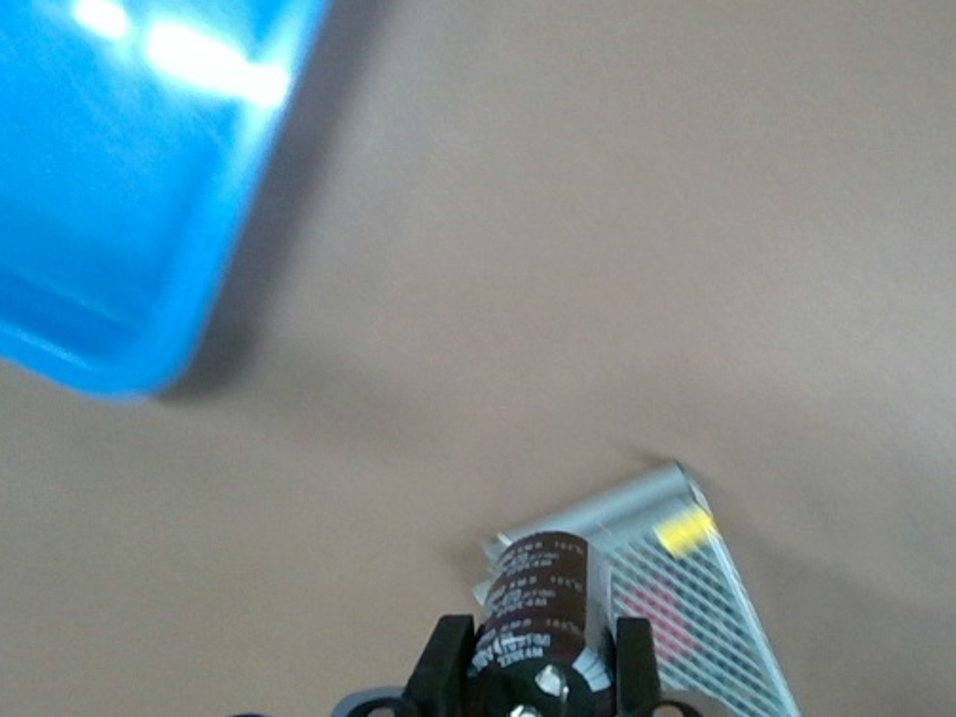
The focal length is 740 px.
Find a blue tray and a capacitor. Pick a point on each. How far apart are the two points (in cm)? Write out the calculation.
Blue tray: pixel (137, 69), depth: about 29.2 cm
Capacitor: pixel (537, 680), depth: about 13.7 cm
Gap across the image: about 25.3 cm
Depth gap = 29.2 - 13.7 = 15.5 cm
Straight-line distance = sqrt(gap across the image^2 + depth gap^2) = sqrt(25.3^2 + 15.5^2) = 29.7 cm
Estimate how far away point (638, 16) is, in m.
0.29
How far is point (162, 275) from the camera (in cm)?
30.7
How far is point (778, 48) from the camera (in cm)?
29.4
